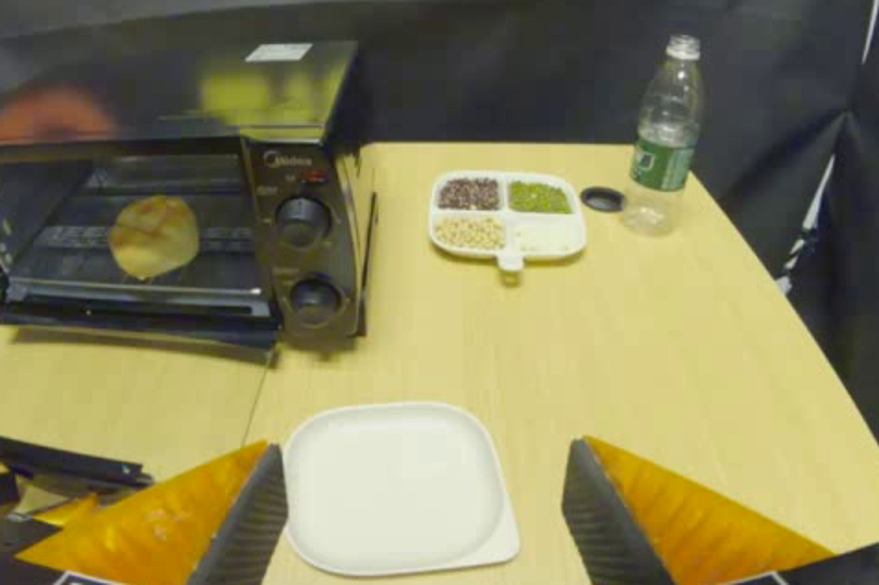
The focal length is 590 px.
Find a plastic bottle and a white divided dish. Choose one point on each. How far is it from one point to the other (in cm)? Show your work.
Plastic bottle: at (676, 89), depth ≈ 48.6 cm
White divided dish: at (536, 233), depth ≈ 55.8 cm
Offset across the image ≈ 19.0 cm
Depth offset = 55.8 − 48.6 = 7.2 cm
Straight-line distance = √(offset across the image² + depth offset²) = √(19.0² + 7.2²) = 20.3 cm
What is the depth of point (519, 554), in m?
0.303
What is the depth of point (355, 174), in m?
0.450
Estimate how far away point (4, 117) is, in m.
0.404
